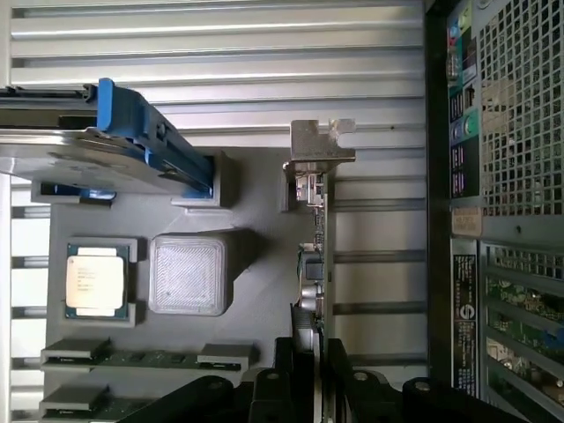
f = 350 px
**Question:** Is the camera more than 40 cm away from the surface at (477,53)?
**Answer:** no

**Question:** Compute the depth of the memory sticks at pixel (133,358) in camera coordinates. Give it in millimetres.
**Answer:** 247 mm

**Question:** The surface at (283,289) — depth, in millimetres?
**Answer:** 262 mm

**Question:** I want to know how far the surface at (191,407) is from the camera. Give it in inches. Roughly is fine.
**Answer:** 3 in

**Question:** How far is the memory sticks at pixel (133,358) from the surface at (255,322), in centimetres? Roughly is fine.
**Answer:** 9 cm

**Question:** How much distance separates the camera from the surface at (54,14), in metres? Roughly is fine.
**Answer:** 0.28 m

